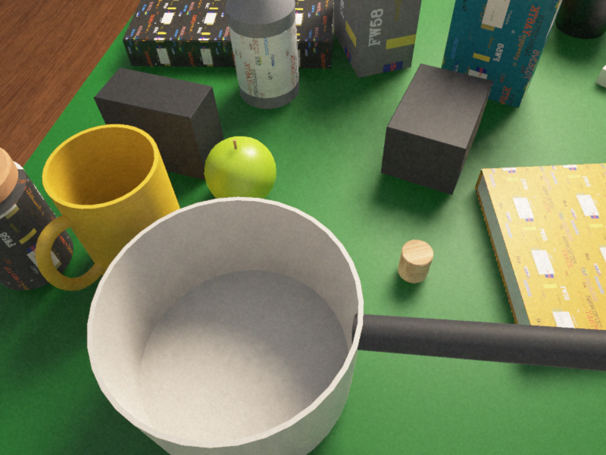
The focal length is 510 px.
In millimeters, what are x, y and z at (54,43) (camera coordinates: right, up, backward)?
(-998, 737, -2065)

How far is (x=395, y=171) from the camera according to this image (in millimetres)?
494

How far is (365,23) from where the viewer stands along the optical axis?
53.7 cm

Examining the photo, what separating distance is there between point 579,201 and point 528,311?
0.125 m

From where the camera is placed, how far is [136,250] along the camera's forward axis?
1.166 ft

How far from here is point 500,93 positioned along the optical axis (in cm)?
55.0

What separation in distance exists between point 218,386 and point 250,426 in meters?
0.039

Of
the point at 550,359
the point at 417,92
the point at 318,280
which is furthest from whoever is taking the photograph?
the point at 417,92

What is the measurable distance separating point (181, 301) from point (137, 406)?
0.096m

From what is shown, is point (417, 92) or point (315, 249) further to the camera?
point (417, 92)

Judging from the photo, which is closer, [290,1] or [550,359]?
[550,359]

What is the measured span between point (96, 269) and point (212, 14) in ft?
1.172

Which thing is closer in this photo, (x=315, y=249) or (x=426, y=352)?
(x=426, y=352)

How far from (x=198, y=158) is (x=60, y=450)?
0.262m

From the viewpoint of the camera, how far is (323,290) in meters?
0.411

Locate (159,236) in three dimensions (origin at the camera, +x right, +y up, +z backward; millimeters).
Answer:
(-102, -7, -367)

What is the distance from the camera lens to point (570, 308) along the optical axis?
38.4cm

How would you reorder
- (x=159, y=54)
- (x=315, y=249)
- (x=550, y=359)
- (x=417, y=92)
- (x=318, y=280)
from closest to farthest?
(x=550, y=359) → (x=315, y=249) → (x=318, y=280) → (x=417, y=92) → (x=159, y=54)

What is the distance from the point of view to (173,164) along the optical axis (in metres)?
0.504

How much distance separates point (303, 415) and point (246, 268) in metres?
0.180

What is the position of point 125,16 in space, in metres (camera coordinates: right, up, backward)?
(-0.746, 0.886, -2.163)

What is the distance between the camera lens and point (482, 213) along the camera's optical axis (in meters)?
0.471

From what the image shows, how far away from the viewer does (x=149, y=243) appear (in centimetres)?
36.3
